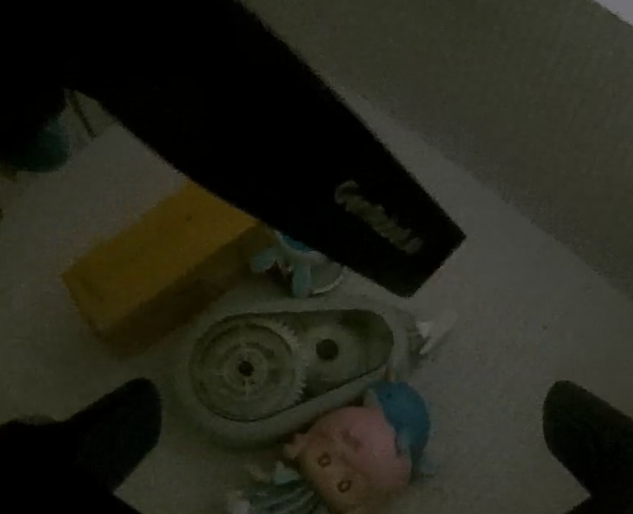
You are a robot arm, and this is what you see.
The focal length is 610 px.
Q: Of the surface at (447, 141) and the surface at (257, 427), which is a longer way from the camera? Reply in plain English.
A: Of the surface at (447, 141) and the surface at (257, 427), the more remote from the camera is the surface at (447, 141).
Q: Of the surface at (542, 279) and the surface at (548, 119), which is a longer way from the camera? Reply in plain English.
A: Of the surface at (542, 279) and the surface at (548, 119), the more remote from the camera is the surface at (542, 279).
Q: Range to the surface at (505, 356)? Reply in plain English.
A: The distance between the lens and the surface at (505, 356) is 22 centimeters.
